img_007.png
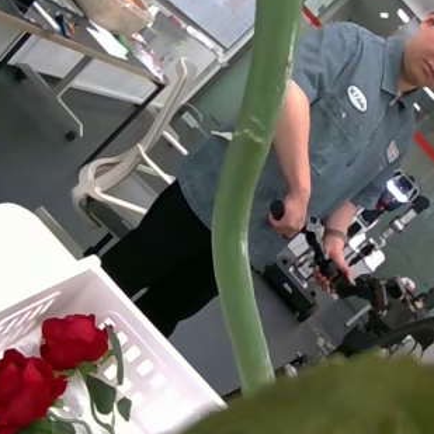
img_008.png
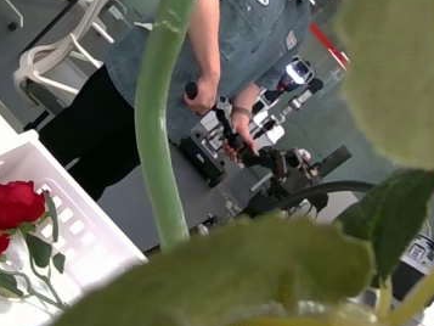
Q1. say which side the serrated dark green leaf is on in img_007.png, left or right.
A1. Left

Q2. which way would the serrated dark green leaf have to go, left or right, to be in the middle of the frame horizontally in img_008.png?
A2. Right

